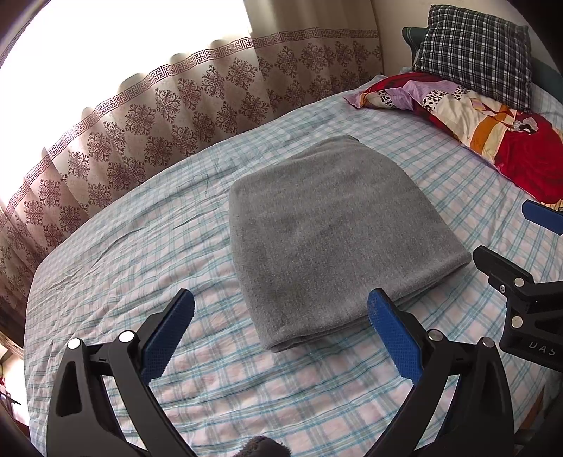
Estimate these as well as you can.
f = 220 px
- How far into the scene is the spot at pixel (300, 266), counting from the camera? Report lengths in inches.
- That's 8.3 inches.
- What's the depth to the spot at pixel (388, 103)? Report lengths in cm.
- Looks like 44.6 centimetres.
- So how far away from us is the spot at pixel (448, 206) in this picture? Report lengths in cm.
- It's roughly 24.5 centimetres from the lens.
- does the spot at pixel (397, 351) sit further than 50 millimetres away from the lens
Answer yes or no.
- Yes.
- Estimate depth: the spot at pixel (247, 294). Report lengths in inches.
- About 7.7 inches.
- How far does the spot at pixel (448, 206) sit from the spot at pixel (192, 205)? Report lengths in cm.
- Somewhere around 45.5 centimetres.
